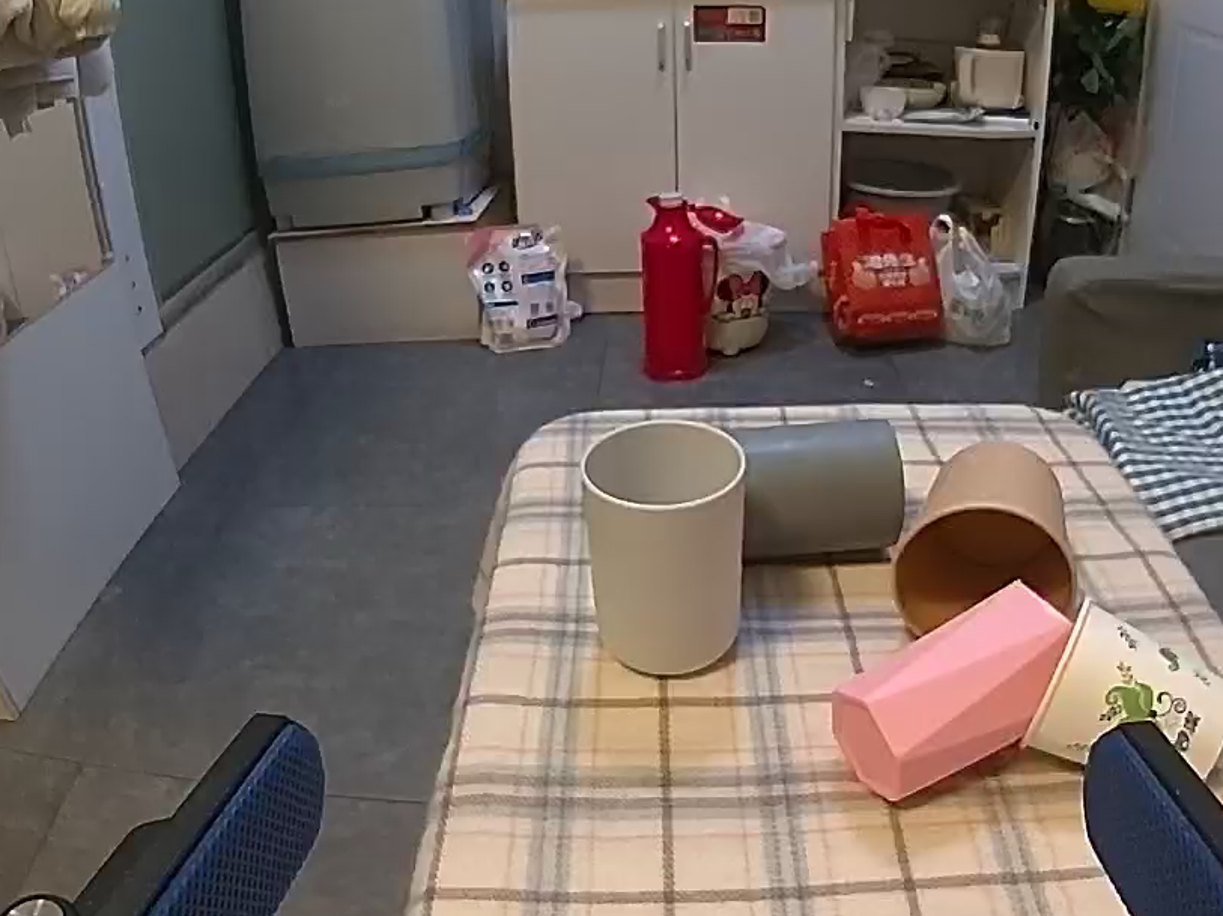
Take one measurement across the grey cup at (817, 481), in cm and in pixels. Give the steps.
Physical size ≈ 7.5 cm
Edge pixels: (814, 421), (823, 561)
Apparent size = √((823 - 814)² + (561 - 421)²) = 140 px
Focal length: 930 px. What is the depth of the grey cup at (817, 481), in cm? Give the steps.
Distance from the camera = focal length × physical size / apparent size = 930 × 7.5 / 140 = 49.8 cm
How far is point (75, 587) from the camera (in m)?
1.178
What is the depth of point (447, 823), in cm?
35.5
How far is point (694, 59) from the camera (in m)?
1.821
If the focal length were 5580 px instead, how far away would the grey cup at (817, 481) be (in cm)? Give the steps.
Distance from the camera = focal length × physical size / apparent size = 5580 × 7.5 / 140 = 298.9 cm
